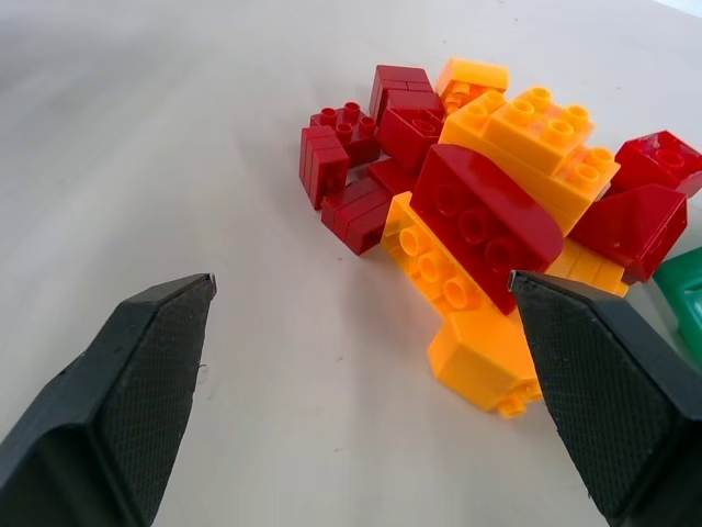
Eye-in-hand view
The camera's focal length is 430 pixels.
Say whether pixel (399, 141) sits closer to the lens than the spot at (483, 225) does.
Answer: no
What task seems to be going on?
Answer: A gripper seems to be reaching for toy bricks in a pile.
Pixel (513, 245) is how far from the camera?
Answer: approximately 12.7 cm
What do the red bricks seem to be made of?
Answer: Shiny plastic
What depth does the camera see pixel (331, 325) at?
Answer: approximately 16.7 cm
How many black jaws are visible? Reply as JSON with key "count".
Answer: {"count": 2}
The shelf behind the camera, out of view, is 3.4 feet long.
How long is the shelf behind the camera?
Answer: 3.4 feet
